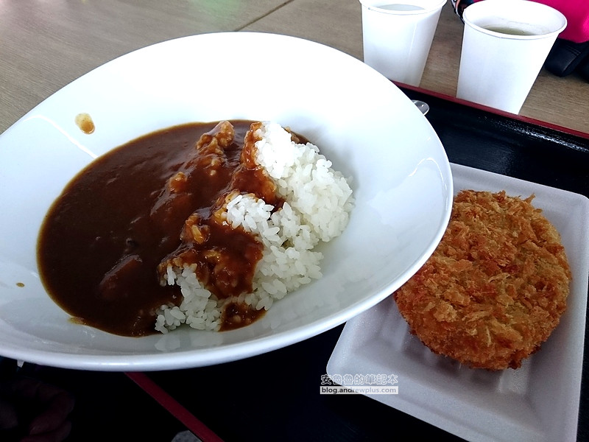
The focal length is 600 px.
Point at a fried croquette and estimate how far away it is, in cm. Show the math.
Location: (489, 283)
Edges: (450, 356), (532, 196)
Apparent size = √((532 − 450)² + (356 − 196)²) = 180 px
Physical size ≈ 9.0 cm
Depth = focal length × physical size ÷ apparent size = 600 × 9.0 ÷ 180 = 30.0 cm
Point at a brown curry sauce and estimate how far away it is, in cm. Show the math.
Location: (152, 229)
Edges: (51, 295), (252, 160)
Apparent size = √((252 − 51)² + (295 − 160)²) = 242 px
Physical size ≈ 12.7 cm
Depth = focal length × physical size ÷ apparent size = 600 × 12.7 ÷ 242 = 31.5 cm
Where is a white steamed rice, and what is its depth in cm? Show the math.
Location: (274, 230)
Edges: (167, 331), (327, 160)
Apparent size = √((327 − 167)² + (331 − 160)²) = 234 px
Physical size ≈ 12.3 cm
Depth = focal length × physical size ÷ apparent size = 600 × 12.3 ÷ 234 = 31.5 cm
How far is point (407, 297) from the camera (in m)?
0.298
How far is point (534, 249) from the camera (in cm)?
30.9
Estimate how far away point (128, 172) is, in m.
0.350
